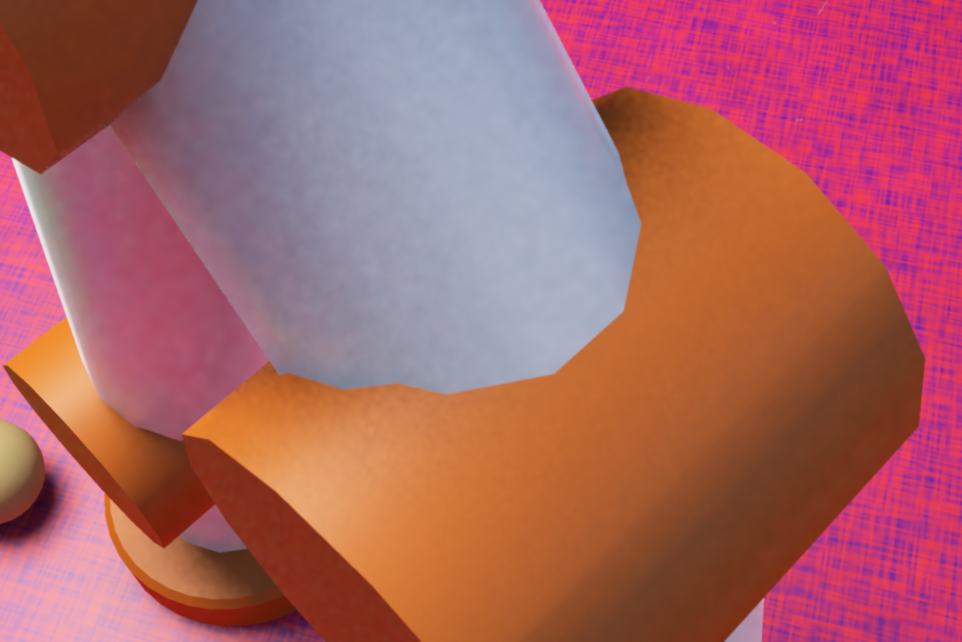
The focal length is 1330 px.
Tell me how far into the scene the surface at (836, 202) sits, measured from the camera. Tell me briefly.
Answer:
The surface at (836, 202) lies at roughly 821mm from the camera.
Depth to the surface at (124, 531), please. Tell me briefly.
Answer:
Measured from the camera, the surface at (124, 531) is 686mm away.
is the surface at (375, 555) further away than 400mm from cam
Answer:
no
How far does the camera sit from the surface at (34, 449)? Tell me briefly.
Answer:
The surface at (34, 449) sits 709mm from the camera.
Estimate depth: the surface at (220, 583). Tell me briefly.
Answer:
The camera is separated from the surface at (220, 583) by 670mm.
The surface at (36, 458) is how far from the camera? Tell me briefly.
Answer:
The camera depth at the surface at (36, 458) is 708mm.
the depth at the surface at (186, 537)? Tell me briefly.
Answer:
Measured from the camera, the surface at (186, 537) is 675mm away.
